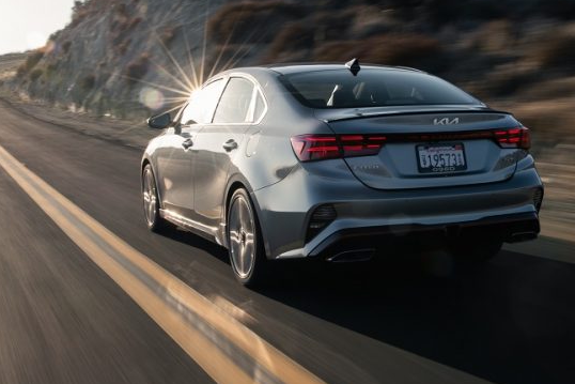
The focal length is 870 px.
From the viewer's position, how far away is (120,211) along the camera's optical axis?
9724 millimetres

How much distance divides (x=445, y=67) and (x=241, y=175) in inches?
461

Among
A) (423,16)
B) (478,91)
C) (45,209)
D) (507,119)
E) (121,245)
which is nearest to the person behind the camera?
(507,119)

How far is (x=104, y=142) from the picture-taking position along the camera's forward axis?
19.9 metres

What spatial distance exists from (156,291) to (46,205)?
4810mm

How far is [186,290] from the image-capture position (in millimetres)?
5908

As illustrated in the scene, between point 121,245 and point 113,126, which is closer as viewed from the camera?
point 121,245

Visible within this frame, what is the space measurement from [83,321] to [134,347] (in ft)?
2.28

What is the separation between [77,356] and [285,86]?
246 centimetres

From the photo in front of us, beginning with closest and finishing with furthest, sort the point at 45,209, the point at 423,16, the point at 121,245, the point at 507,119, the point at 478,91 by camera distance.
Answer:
the point at 507,119 < the point at 121,245 < the point at 45,209 < the point at 478,91 < the point at 423,16

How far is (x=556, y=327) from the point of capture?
4.77m

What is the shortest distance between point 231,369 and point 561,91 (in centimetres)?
1041

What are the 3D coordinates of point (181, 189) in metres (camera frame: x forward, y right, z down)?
(7.43, -0.92, -0.02)

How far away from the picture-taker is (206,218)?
6.77 metres

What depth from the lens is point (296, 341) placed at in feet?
15.3

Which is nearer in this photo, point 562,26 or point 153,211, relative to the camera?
point 153,211

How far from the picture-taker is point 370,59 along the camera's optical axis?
1790 centimetres

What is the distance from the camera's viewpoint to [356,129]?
5.26 meters

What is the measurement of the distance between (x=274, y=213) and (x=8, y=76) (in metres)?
64.7

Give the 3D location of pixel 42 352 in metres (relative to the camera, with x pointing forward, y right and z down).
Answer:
(4.63, -1.32, 0.87)

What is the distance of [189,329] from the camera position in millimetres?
4925

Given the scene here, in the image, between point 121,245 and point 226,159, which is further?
point 121,245

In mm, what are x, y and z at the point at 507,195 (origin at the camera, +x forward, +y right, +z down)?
(5463, 1369, 20)
